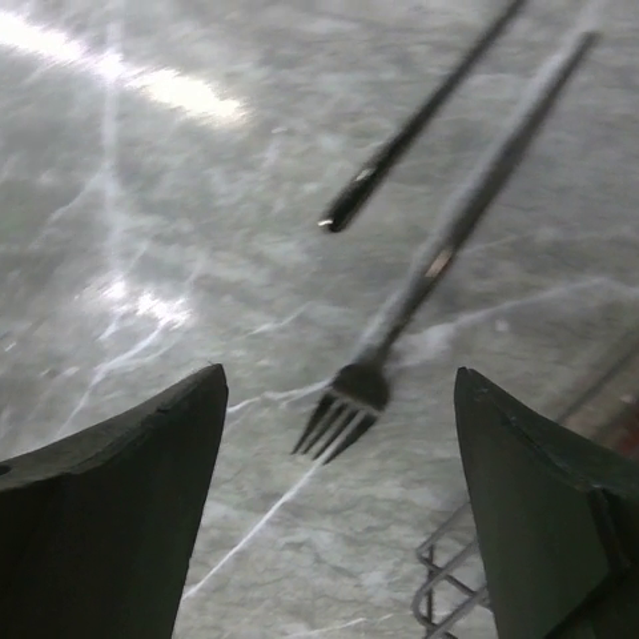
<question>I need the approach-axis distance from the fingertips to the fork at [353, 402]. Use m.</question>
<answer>0.040 m.</answer>
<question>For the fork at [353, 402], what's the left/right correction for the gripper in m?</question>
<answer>0.004 m right.</answer>
